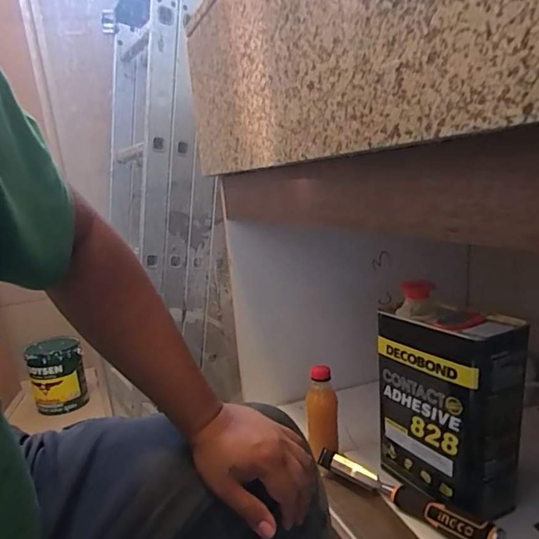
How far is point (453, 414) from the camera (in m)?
0.574
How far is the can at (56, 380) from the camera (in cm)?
149.5
